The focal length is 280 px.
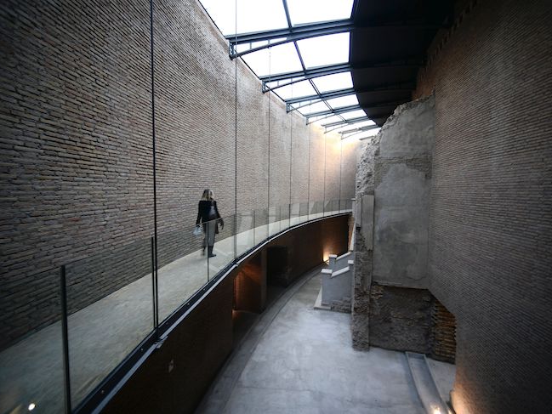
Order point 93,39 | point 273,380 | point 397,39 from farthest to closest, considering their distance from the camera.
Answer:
point 397,39 → point 273,380 → point 93,39

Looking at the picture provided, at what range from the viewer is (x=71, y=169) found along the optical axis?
459 cm

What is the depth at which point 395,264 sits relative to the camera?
8888 millimetres

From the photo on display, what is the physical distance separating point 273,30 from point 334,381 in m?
10.8

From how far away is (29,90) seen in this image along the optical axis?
12.8 feet

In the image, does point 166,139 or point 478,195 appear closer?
point 478,195

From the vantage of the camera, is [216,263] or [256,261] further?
[256,261]

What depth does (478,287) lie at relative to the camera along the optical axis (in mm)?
5598

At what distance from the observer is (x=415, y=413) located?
681cm

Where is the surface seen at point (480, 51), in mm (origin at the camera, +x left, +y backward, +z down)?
(-4200, -5676, -3189)

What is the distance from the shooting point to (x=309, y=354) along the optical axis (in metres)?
9.22

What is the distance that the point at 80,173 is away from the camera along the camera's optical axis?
15.6ft

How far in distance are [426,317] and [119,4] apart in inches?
444

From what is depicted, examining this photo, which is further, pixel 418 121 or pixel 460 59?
pixel 418 121

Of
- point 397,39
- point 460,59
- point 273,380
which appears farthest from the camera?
point 397,39

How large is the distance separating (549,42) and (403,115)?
4.66 m

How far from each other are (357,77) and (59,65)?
11.2 metres

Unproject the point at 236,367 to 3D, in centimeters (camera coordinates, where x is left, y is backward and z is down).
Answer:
(119, -852, 483)

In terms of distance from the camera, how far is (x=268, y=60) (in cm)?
1149

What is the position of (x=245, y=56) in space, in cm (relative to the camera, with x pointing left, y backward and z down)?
(117, -1093, -581)

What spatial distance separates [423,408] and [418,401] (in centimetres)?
25

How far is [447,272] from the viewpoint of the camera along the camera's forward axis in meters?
7.03

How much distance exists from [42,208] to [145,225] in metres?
2.36
